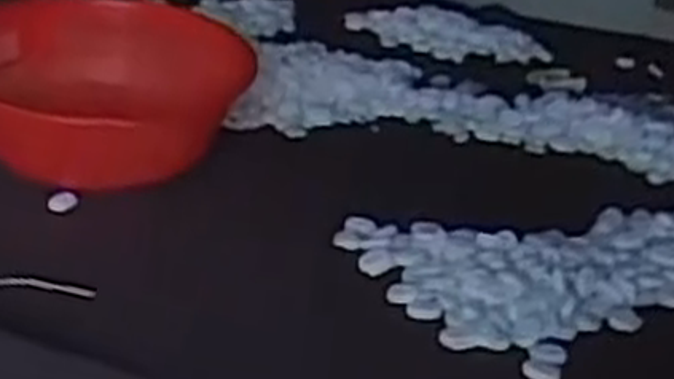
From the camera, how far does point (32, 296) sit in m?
0.742

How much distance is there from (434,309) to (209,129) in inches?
10.30

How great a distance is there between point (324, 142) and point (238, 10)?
1.254ft

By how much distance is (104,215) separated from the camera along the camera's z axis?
86.3 cm

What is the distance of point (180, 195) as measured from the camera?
2.895ft

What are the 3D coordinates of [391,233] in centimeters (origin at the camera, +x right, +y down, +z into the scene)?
(3.8, 3.1, 86.3)

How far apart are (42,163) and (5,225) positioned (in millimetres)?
54

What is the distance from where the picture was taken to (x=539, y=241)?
84.3 centimetres

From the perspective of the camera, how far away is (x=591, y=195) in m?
1.029

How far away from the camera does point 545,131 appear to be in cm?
109.1

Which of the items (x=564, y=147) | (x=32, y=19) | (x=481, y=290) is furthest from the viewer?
(x=564, y=147)

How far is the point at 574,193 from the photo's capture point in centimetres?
103.4

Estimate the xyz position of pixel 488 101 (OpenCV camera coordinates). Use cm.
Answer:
(13.8, -8.1, 111.8)

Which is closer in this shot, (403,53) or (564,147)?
(564,147)

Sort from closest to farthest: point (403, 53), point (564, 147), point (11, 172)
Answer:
point (11, 172), point (564, 147), point (403, 53)

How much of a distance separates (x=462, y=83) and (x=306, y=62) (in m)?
0.153

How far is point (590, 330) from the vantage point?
78.4cm

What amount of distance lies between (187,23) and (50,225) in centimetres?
23.6

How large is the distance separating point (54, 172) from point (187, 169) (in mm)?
103

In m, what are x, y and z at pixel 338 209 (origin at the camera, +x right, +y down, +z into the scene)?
(0.001, 0.015, 0.897)

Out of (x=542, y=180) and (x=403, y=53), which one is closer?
(x=542, y=180)

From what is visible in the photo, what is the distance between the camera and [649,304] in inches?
32.09

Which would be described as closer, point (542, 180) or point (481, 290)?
point (481, 290)
